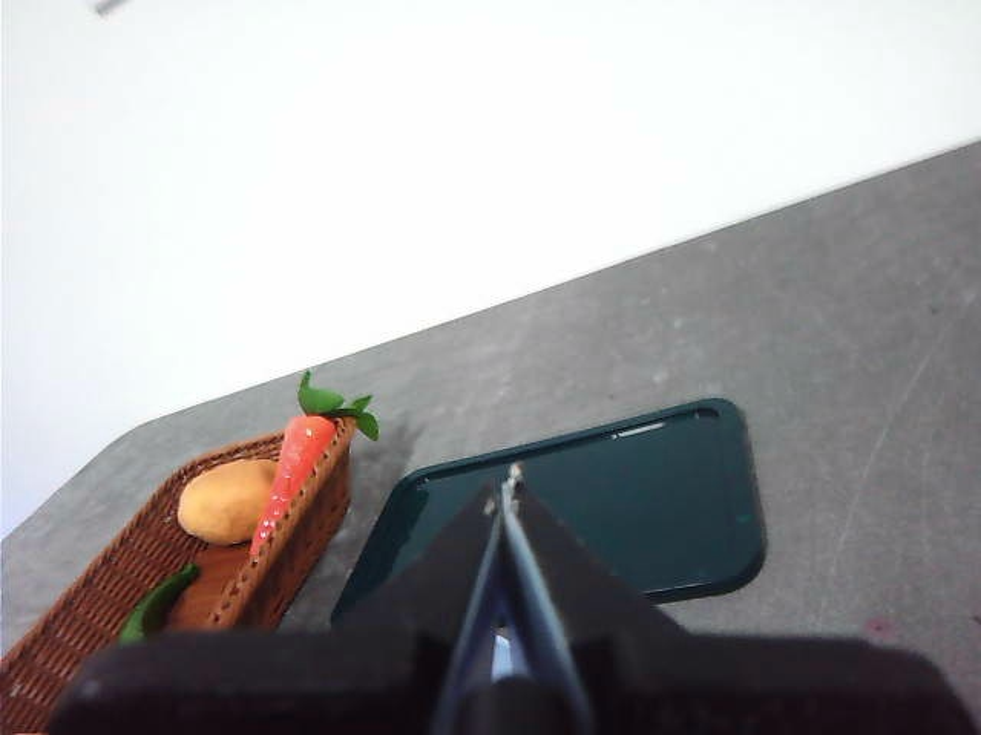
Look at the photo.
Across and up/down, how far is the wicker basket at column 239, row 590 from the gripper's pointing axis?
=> left by 156 millimetres and down by 200 millimetres
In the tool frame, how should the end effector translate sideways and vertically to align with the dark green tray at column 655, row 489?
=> right by 92 millimetres and down by 150 millimetres
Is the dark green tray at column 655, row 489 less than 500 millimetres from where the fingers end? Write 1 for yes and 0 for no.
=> 1
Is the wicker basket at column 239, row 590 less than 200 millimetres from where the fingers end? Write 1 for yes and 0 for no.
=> 0
